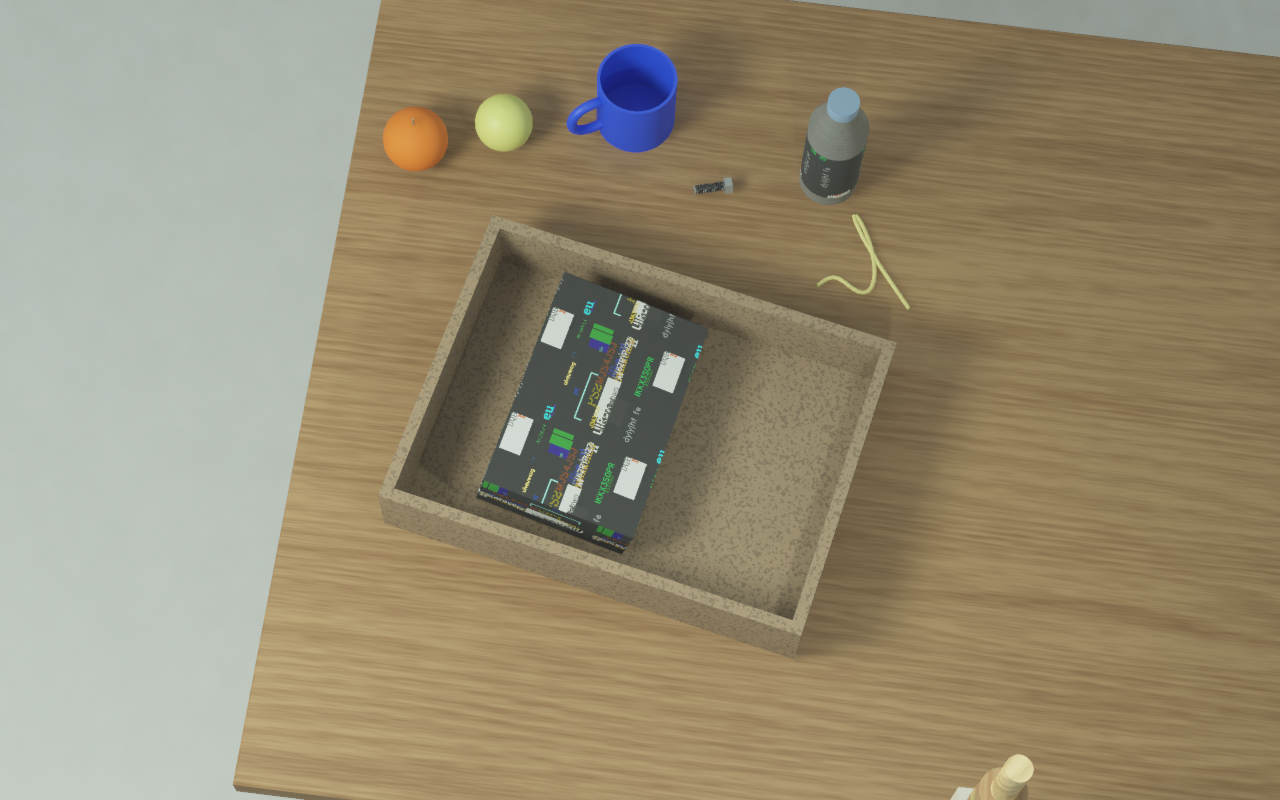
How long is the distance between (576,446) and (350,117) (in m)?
1.259

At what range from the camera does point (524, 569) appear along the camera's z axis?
2191 millimetres

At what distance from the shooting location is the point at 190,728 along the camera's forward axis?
2.958 m

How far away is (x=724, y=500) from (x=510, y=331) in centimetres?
26.6

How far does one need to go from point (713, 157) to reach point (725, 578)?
44.1 cm

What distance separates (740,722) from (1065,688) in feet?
0.981

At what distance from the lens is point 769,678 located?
84.95 inches

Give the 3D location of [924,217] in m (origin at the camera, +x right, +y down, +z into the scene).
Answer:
(0.281, -0.180, 2.340)

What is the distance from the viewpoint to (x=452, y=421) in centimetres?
224.3

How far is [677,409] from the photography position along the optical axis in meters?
2.192

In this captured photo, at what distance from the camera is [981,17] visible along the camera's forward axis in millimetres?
3376

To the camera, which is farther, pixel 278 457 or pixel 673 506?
pixel 278 457

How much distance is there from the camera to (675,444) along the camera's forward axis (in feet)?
7.347

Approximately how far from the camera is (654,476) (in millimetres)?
2167

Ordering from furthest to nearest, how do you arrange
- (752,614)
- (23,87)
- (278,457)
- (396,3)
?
(23,87)
(278,457)
(396,3)
(752,614)

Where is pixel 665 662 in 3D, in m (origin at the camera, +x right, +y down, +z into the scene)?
(0.023, 0.239, 2.161)

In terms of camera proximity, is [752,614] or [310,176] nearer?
[752,614]

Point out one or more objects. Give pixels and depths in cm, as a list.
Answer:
- ball (503, 122): 231.0 cm
- mug (632, 99): 237.9 cm
